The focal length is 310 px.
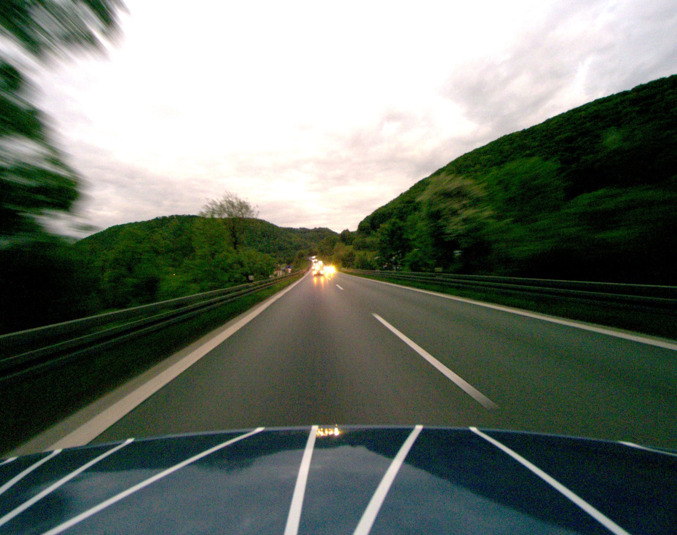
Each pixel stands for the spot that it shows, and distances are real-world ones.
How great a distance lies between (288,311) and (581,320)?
348 inches

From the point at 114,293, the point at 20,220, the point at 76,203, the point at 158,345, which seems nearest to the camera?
the point at 158,345

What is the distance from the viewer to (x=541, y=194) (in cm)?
2752

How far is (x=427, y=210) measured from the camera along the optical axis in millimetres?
23985

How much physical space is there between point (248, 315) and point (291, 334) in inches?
170

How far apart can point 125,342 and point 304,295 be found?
13.2m

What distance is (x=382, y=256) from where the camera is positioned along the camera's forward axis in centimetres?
5199

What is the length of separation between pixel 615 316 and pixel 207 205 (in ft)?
168

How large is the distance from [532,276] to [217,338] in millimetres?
14098

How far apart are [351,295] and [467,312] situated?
808 cm

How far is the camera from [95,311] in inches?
422

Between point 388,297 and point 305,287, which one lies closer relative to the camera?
point 388,297

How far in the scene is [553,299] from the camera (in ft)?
30.0

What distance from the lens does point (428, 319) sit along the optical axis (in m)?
9.30

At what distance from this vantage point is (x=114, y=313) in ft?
40.4

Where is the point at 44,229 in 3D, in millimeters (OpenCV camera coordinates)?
(-9528, -1215, 9269)

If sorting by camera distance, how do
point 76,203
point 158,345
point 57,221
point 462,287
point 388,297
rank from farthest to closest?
point 388,297 → point 462,287 → point 76,203 → point 57,221 → point 158,345

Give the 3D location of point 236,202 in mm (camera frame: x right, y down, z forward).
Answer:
(-17190, -10768, 50364)

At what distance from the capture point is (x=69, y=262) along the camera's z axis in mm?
10193

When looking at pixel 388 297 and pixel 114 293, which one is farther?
pixel 114 293

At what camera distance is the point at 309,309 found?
1221cm

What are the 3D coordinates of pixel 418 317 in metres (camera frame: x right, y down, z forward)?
(2.46, 1.56, 9.81)

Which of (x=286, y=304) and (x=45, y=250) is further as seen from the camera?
(x=286, y=304)
